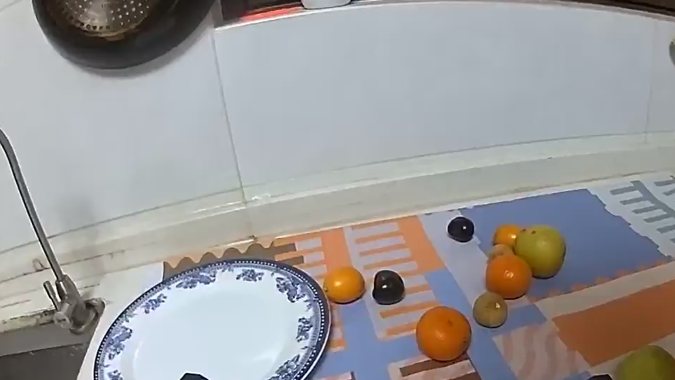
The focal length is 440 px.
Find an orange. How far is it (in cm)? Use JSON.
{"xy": [442, 327], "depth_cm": 30.8}
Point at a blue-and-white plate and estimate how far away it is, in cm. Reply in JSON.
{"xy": [249, 324], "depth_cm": 36.4}
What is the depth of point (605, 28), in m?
0.478
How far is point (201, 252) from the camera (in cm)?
46.7
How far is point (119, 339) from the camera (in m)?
0.341
